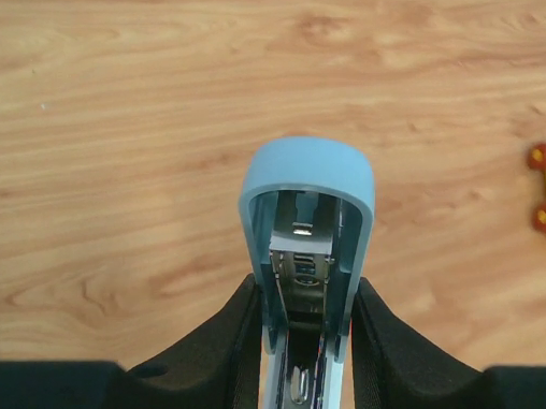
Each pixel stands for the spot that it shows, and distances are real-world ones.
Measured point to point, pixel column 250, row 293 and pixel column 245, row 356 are thirty-three millimetres apart.
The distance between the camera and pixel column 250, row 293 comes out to one hundred twenty-five millimetres.
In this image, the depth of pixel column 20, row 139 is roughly three hundred twenty-one millimetres.
